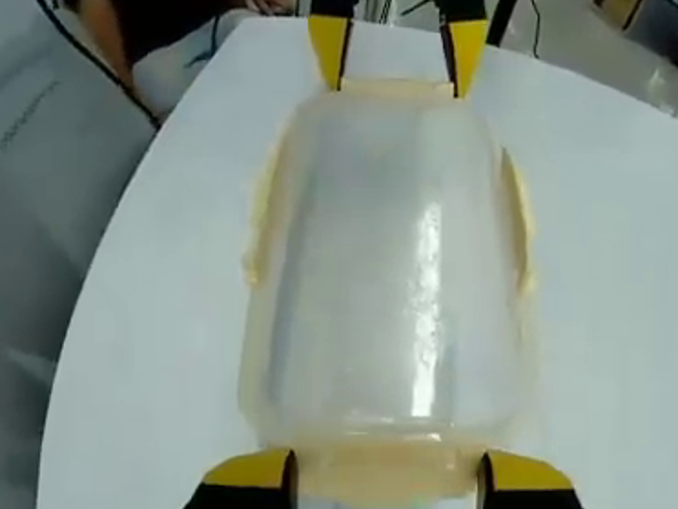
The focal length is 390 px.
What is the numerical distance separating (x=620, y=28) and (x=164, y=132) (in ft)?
15.420

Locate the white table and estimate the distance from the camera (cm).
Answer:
[673,329], 24.7 cm

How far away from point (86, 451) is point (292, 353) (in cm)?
15.8

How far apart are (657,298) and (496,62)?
372mm

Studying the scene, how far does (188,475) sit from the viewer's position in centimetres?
18.4

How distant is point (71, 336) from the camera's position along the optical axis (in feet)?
0.728

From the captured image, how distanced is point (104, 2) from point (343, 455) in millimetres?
873

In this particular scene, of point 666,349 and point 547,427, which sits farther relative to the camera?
point 666,349

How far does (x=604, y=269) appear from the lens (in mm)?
277

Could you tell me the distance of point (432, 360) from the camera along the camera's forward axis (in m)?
0.181

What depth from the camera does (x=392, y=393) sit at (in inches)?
6.83

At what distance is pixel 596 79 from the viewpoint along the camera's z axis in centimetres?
202.3

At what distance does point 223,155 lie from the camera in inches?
12.46

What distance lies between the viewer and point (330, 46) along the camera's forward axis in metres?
0.196

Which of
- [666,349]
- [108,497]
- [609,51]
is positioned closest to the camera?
[108,497]

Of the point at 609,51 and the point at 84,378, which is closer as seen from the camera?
the point at 84,378

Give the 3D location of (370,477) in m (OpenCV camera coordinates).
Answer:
(0.009, 0.075, 0.115)

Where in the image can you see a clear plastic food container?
(390, 274)

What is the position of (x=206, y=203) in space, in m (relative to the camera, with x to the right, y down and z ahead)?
(-0.104, -0.040, 0.288)
